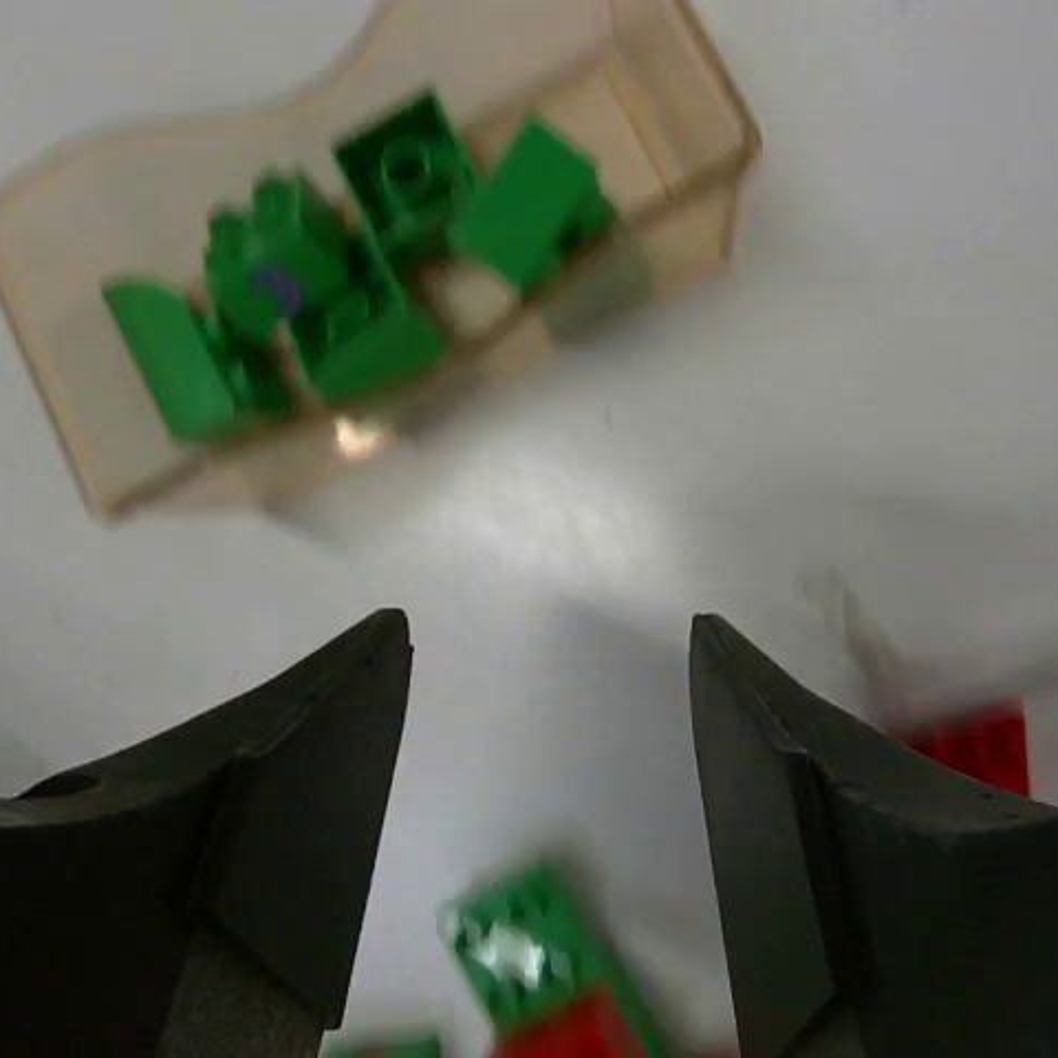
A gripper closing on the small dark green lego at 274,252 needs an opening of about 36mm.
Measured from the camera, the small dark green lego at 274,252 is 199mm away.
